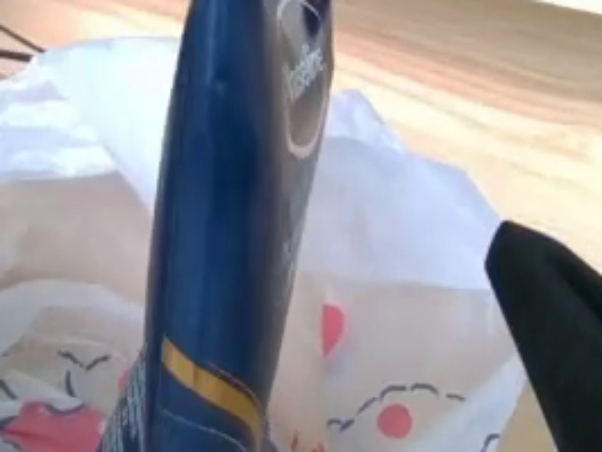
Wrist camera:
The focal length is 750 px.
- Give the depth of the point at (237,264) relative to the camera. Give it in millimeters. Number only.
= 133
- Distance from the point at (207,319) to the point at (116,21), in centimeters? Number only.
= 44.3
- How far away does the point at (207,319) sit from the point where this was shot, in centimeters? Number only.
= 13.6
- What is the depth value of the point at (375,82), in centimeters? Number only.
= 51.3
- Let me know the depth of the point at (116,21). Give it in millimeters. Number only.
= 529
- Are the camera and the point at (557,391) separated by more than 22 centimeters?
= No.
